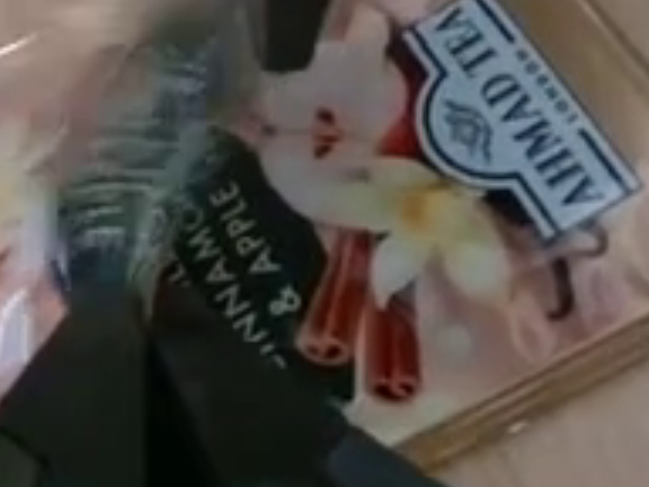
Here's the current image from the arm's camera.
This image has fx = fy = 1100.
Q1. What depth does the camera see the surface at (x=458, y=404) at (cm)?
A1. 14.2 cm

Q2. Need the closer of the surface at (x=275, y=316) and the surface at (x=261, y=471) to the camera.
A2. the surface at (x=261, y=471)

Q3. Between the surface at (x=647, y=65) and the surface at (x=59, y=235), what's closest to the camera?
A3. the surface at (x=59, y=235)

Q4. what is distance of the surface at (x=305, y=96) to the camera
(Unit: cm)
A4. 15.5 cm

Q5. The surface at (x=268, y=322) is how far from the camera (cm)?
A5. 14.5 cm

